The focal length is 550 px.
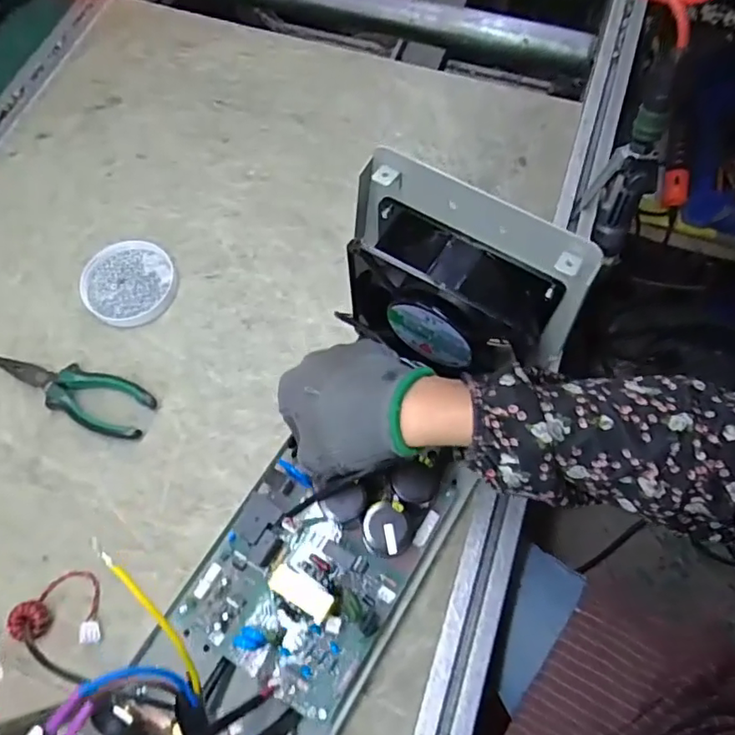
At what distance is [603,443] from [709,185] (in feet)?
2.993

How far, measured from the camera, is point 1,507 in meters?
0.465

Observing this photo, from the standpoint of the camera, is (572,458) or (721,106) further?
(721,106)

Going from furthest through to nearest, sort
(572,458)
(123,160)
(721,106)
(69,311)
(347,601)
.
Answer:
(721,106), (123,160), (69,311), (347,601), (572,458)

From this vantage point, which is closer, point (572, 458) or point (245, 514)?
point (572, 458)

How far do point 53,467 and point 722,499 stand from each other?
502 millimetres

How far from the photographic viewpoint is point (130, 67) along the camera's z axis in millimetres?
641

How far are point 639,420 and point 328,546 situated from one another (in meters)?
0.229

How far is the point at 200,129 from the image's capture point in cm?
60.8

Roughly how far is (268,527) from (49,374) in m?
0.258

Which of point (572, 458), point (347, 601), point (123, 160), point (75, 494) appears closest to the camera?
point (572, 458)

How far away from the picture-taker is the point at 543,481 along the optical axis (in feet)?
1.029

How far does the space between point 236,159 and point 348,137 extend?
124mm

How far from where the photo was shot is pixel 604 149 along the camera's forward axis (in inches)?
23.60

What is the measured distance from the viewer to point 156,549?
1.489 ft

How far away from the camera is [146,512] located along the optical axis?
18.21 inches

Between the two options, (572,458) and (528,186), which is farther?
(528,186)

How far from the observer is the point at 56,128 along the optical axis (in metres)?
0.610

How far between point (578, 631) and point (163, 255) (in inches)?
21.40

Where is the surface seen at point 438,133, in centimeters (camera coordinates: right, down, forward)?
(7.7, -25.7, 60.4)

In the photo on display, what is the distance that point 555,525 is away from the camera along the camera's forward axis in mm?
1159

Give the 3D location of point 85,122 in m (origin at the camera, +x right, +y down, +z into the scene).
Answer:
(-0.315, -0.274, 0.614)

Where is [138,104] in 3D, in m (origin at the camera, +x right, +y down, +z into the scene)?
(-0.260, -0.298, 0.623)
